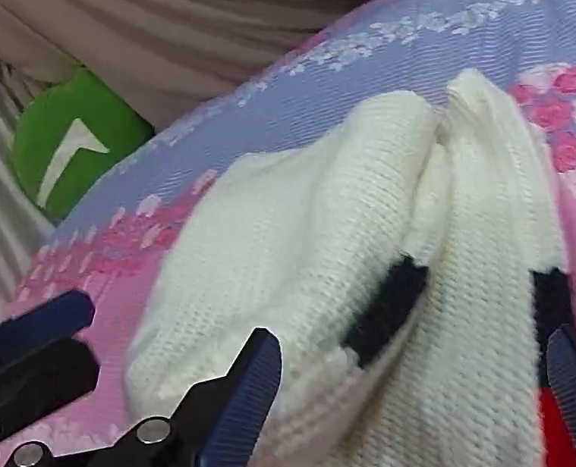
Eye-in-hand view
Prompt: How far are the green cushion located at x=70, y=148 and the garment located at x=380, y=314 from each other?
Response: About 0.866 m

Prompt: How far would I have to move to get from point x=138, y=115 to point x=326, y=89 in a straight line?
Response: About 0.525 m

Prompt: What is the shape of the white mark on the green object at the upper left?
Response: Chevron

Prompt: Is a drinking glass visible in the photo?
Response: No, there is none.

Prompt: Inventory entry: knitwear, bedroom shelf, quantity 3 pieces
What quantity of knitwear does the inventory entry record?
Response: The inventory entry records 3 pieces of knitwear.

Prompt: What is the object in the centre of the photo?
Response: A white knitted textile item

